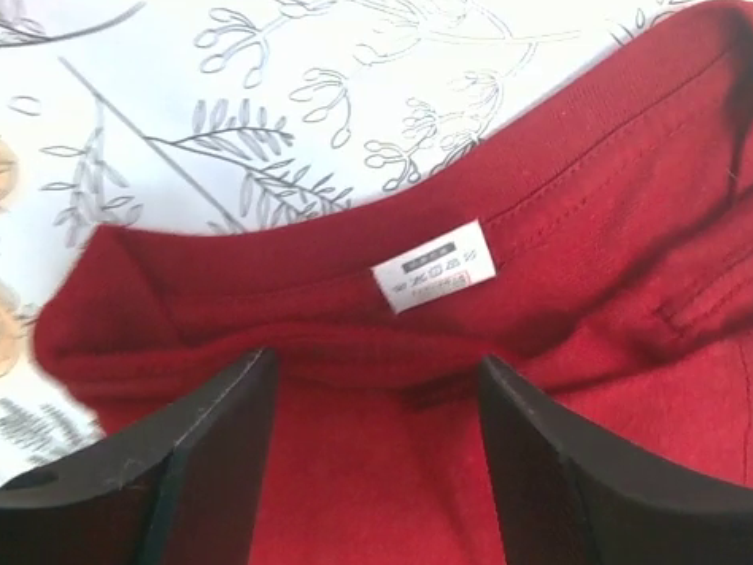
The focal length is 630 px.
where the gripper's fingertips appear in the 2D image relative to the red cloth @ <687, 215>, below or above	Below.
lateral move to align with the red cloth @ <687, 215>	8 cm right.
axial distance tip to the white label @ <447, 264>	2 cm.
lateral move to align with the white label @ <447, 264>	2 cm right.
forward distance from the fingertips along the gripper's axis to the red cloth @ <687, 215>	3 cm.
